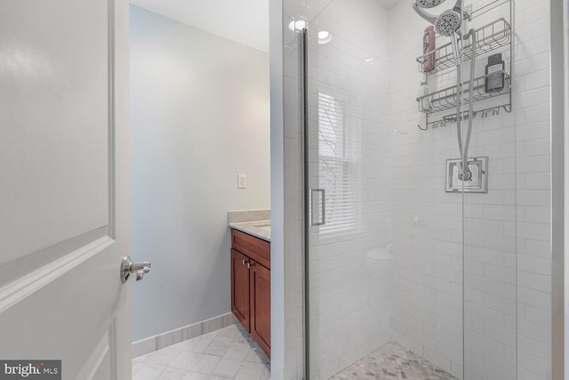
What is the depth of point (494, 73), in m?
1.124
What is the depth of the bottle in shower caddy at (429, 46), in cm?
129.9
